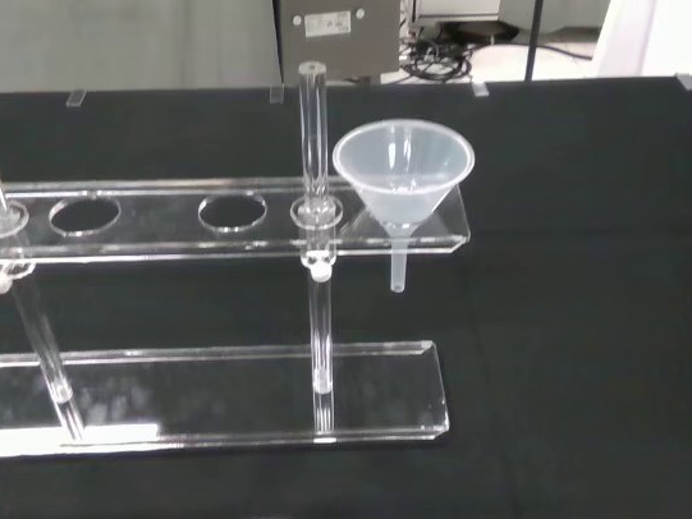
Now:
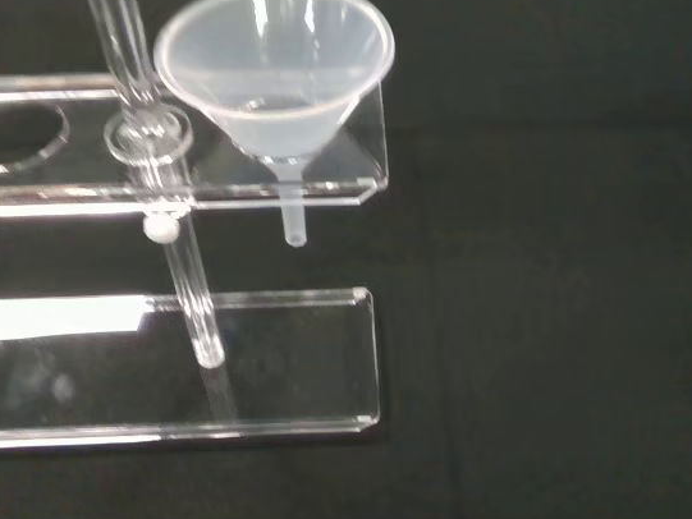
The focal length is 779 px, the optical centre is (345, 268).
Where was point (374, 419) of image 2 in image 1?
[445, 429]
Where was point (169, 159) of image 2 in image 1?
[327, 226]
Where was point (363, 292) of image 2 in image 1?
[429, 343]
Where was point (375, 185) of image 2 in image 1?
[461, 240]
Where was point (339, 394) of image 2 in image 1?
[418, 412]
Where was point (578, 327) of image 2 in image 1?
[591, 371]
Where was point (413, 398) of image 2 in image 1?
[472, 416]
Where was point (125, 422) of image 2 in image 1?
[264, 428]
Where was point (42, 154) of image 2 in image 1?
[253, 223]
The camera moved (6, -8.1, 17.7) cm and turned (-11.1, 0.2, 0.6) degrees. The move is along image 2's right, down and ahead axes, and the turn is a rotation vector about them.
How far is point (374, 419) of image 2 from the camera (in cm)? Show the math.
Same point in image 1: (445, 429)
Lens distortion: small
Corrected for the turn = (445, 429) rotated by (11.1, -0.2, -0.6) degrees = (441, 275)
Disparity in y = 275 - 419 = -144 px
Pixels from centre = 275 - 268 = 7 px
Depth = (focal length * move down - pixels from centre * move ahead) / disparity = (779 * (-8.1) - 7 * 17.7) / (-144) = (-6309.9 - 123.9) / (-144) = -6433.8 / (-144) = 44.7 cm
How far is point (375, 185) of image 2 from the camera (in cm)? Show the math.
Same point in image 1: (461, 240)
Lens distortion: small
Corrected for the turn = (461, 240) rotated by (11.1, -0.2, -0.6) degrees = (460, 85)
Disparity in y = 85 - 185 = -100 px
Pixels from centre = 85 - 268 = -183 px
Depth = (focal length * move down - pixels from centre * move ahead) / disparity = (779 * (-8.1) - (-183) * 17.7) / (-100) = (-6309.9 - (-3239.1)) / (-100) = -3070.8 / (-100) = 30.7 cm
